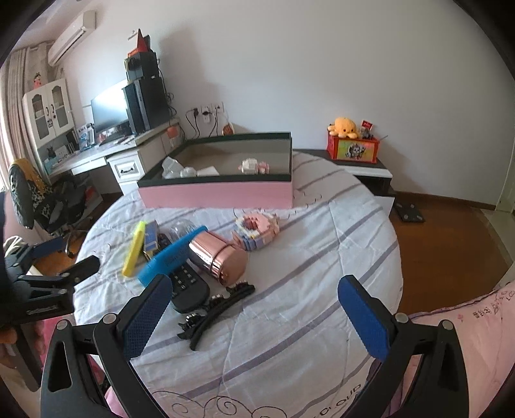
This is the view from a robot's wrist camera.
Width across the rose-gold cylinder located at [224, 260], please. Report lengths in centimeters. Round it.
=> 4 cm
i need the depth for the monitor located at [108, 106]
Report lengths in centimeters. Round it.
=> 110 cm
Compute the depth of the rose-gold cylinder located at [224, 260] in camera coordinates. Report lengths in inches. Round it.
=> 7 in
